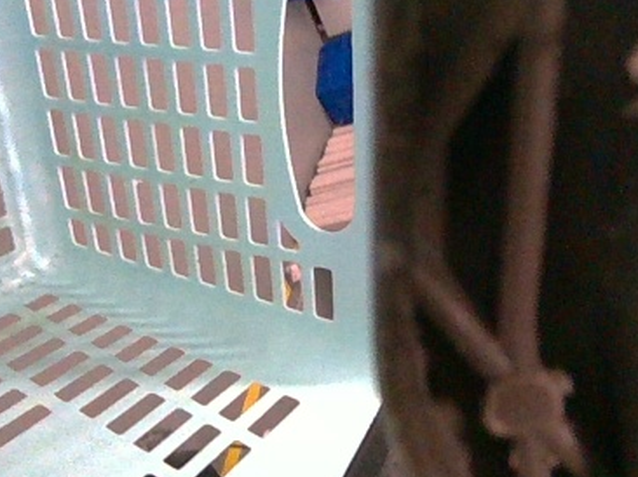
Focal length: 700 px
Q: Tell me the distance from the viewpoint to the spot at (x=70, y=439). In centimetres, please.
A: 29.0 centimetres
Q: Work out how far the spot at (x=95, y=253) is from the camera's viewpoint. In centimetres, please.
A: 34.3 centimetres
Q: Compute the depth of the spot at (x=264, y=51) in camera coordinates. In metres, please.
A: 0.260 metres
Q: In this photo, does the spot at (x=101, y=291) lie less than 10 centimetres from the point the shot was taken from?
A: no
